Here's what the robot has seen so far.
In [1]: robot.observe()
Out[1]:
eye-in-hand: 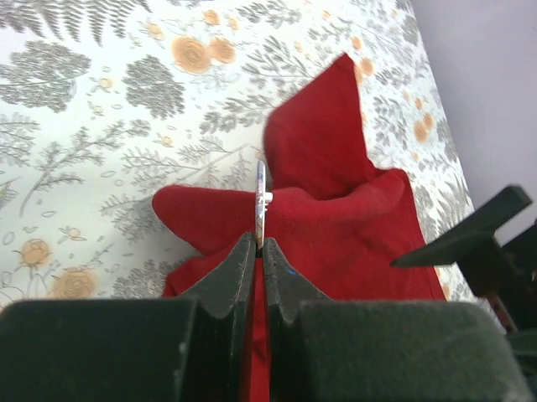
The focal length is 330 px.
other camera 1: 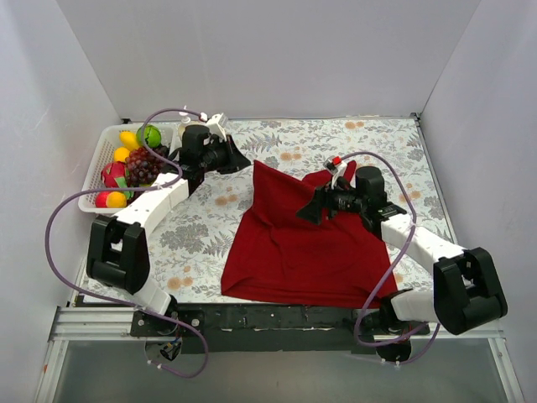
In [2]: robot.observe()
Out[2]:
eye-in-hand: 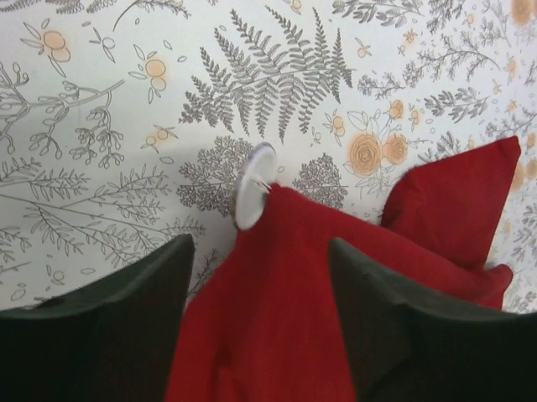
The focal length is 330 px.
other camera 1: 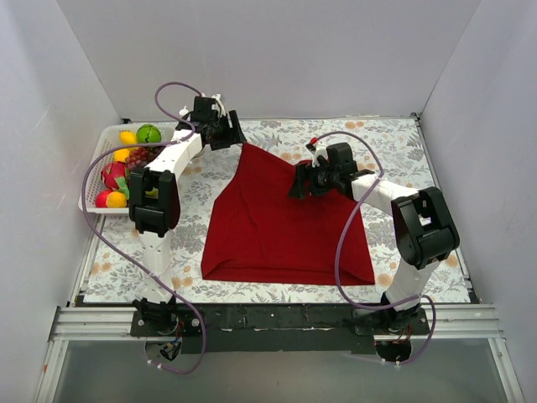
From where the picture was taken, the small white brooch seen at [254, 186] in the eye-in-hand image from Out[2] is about 24.5cm away.
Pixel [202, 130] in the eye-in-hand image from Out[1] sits 34.1cm from the camera.
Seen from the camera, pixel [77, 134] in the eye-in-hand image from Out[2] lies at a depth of 20.1cm.
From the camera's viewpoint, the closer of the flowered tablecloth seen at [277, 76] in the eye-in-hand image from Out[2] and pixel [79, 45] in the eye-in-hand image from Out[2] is pixel [79, 45] in the eye-in-hand image from Out[2].
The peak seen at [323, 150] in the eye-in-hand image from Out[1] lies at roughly 43.4cm from the camera.
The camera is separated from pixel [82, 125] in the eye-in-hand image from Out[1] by 27.8cm.
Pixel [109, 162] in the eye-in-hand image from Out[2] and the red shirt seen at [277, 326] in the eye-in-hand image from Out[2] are 16.3cm apart.
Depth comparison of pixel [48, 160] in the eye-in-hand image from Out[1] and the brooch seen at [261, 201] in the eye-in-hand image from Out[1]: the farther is pixel [48, 160] in the eye-in-hand image from Out[1].
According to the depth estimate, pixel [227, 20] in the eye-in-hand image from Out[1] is 37.6cm from the camera.
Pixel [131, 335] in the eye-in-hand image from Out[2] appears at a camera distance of 7.4cm.
